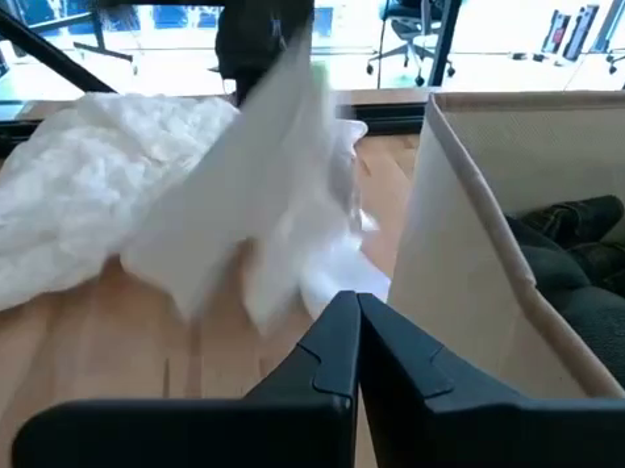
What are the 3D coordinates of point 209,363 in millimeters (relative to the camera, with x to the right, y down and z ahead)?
(-77, 98, 321)

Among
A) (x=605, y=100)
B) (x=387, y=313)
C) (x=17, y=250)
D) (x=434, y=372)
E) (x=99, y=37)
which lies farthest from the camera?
(x=99, y=37)

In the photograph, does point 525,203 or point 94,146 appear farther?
point 94,146

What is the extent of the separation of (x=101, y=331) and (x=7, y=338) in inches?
2.77

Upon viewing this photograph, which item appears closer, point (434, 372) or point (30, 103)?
point (434, 372)

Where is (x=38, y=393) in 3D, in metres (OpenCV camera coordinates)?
(-0.191, 0.112, 0.295)

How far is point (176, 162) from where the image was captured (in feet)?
1.44

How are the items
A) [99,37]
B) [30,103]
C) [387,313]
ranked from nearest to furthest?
[387,313], [30,103], [99,37]

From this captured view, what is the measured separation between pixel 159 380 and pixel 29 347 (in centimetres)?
10.9

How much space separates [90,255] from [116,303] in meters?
0.05

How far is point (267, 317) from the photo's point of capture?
359 millimetres

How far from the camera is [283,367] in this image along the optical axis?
6.7 centimetres

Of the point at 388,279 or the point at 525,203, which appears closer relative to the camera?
the point at 525,203

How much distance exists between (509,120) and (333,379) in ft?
0.76

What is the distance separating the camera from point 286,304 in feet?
1.21

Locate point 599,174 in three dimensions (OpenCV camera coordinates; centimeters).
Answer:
(19.1, -4.0, 28.1)

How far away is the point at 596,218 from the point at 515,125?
0.10 meters

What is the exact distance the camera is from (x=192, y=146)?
0.45 metres

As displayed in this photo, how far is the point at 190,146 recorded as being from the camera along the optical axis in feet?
1.48

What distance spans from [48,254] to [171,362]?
14.5 centimetres

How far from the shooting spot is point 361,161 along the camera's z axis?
1.894ft

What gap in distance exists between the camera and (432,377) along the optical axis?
63 mm

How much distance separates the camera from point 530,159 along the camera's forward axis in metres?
0.26
